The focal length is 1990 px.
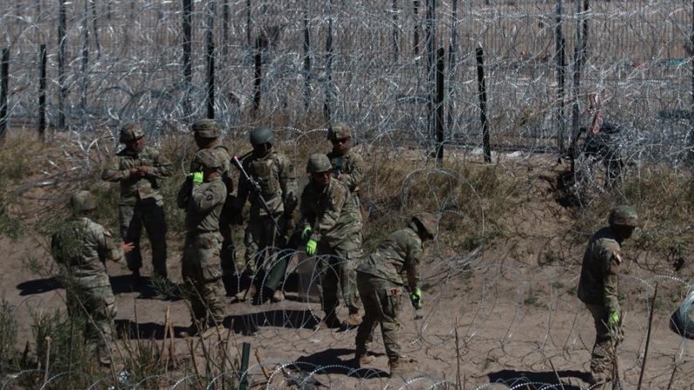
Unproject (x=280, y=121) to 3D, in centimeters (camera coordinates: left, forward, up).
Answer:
(70, 2092, 77)

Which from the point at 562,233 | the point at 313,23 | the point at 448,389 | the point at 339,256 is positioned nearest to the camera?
the point at 448,389

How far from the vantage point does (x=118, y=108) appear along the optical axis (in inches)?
861

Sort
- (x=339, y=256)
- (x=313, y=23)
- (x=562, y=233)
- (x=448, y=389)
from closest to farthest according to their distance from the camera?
1. (x=448, y=389)
2. (x=339, y=256)
3. (x=562, y=233)
4. (x=313, y=23)

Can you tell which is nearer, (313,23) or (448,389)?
(448,389)

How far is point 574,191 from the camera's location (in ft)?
61.6

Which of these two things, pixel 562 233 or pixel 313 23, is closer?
pixel 562 233

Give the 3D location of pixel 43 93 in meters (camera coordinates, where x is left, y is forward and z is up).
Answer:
(3.51, 22.98, 1.17)

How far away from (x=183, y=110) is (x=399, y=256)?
849 cm

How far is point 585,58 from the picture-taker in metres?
20.1

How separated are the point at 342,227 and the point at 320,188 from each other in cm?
36

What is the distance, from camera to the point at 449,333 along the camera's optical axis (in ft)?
50.3

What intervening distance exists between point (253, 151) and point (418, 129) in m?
3.85

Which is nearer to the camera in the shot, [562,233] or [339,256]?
[339,256]

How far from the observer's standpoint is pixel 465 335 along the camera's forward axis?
49.6 ft

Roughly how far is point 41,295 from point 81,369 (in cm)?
542

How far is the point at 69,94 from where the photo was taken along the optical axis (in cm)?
2244

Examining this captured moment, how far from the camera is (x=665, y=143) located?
61.2 ft

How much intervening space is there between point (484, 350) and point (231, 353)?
1.84 m

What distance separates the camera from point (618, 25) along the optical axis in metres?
20.0

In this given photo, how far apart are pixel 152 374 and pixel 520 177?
7541 millimetres

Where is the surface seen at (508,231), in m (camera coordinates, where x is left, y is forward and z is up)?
(-1.47, 18.12, -0.33)

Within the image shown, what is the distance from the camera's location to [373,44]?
21.0 metres
